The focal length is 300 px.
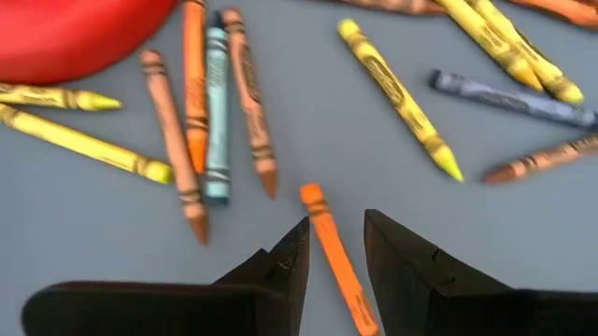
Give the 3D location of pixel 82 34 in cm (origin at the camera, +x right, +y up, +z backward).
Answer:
(-8.8, 5.5, -12.0)

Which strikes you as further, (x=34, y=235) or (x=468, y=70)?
(x=468, y=70)

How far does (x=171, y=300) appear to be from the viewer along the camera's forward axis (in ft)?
0.116

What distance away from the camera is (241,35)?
0.460ft

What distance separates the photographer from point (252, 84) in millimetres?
137

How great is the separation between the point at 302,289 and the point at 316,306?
2.38 inches

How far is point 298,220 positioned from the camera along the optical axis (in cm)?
13.6

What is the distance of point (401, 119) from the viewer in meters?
0.144

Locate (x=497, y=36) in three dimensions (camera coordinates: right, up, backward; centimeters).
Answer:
(9.5, 6.5, -14.6)

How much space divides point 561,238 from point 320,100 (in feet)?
0.432

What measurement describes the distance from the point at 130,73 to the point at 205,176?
0.060 meters

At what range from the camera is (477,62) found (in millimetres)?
150

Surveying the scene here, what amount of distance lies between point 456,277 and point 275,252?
0.039 metres

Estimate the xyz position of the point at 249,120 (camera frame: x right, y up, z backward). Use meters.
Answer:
(-0.023, 0.022, -0.135)

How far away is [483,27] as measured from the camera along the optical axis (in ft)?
0.478

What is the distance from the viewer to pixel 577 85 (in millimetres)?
152

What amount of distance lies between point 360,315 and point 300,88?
106 mm

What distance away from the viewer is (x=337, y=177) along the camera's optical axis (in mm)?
139

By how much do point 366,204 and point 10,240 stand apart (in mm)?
155
